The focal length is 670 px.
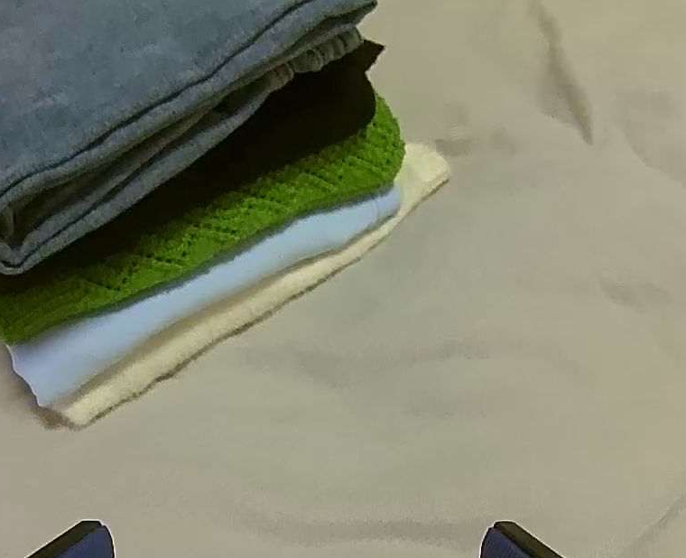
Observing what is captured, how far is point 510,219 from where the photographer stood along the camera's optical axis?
460 millimetres

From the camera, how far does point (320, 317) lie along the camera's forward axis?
1.451ft

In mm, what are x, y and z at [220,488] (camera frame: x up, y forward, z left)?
(-123, 377, 72)

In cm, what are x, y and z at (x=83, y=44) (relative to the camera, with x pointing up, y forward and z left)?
(13.0, 32.4, 13.5)

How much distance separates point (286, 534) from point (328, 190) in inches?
8.34

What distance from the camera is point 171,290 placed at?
0.388 meters

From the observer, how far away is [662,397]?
381 mm

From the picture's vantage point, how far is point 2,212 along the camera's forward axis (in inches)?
10.82

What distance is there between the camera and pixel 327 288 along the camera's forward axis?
45.4 centimetres

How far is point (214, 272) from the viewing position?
0.401 m

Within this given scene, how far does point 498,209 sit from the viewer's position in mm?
466

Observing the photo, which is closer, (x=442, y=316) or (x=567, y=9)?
(x=442, y=316)

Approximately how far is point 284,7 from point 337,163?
0.417 feet

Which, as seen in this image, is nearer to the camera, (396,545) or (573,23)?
(396,545)

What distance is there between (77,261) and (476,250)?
0.843ft

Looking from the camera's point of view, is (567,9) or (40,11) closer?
(40,11)

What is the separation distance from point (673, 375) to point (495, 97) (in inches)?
10.38

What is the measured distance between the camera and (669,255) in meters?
0.428

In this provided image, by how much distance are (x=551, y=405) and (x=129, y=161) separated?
0.274 m

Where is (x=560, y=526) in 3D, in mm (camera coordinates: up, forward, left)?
(-138, 350, -127)

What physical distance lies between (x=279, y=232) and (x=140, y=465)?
170mm
